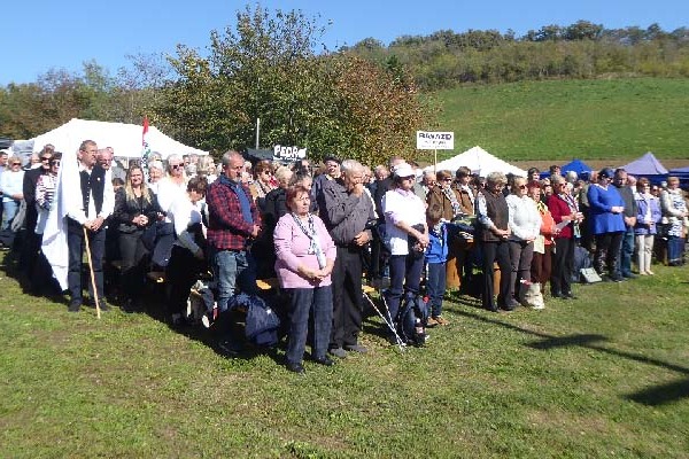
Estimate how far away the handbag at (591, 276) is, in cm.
1048.4
